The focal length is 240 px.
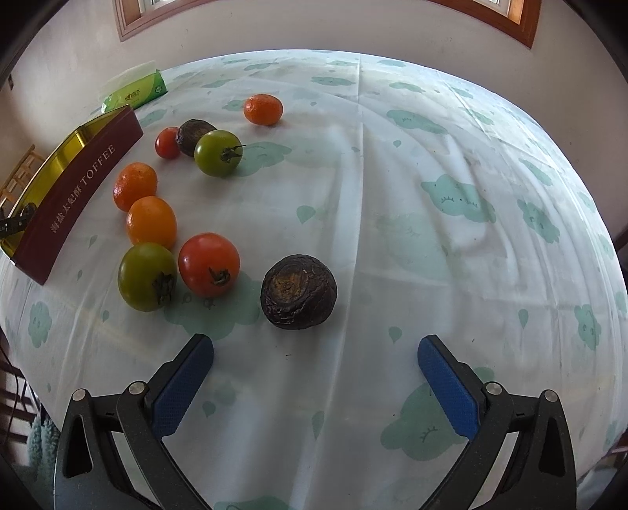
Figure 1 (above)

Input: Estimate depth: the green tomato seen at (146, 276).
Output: 3.9 inches
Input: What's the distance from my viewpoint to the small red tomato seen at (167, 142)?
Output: 6.7 inches
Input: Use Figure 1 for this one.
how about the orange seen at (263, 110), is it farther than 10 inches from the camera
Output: no
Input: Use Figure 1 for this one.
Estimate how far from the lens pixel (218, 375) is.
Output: 4.1 inches
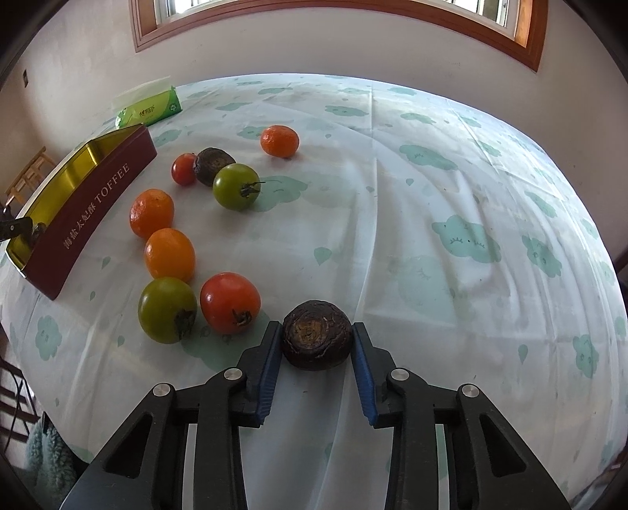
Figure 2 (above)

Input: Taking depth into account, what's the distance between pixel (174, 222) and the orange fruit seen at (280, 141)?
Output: 4.7 inches
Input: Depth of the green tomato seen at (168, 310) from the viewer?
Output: 4.1 inches
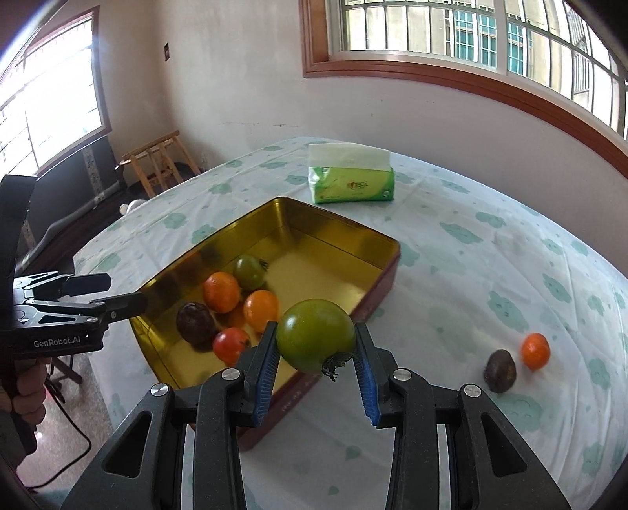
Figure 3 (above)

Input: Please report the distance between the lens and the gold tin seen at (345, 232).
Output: 10.7 inches
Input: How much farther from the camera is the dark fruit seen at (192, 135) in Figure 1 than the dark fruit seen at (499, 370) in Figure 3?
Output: 0.9 inches
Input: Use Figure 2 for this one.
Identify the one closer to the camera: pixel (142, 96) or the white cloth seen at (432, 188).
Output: the white cloth seen at (432, 188)
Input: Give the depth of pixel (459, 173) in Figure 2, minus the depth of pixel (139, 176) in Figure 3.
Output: -31.7 inches
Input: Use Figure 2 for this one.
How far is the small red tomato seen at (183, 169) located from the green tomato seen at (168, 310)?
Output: 5.8 inches
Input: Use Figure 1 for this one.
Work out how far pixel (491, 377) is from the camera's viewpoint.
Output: 3.9 inches
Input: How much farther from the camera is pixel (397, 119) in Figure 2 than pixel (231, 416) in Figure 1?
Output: 7.9 inches
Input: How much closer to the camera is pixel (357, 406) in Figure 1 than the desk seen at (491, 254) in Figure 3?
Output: 7.1 inches
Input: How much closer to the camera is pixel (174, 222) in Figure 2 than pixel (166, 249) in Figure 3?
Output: 5.7 inches
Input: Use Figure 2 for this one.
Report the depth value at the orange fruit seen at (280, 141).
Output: 8.1 inches
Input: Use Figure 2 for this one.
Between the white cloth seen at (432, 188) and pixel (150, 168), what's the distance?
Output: 12.5 inches
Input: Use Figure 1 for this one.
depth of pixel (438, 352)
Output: 3.5 inches
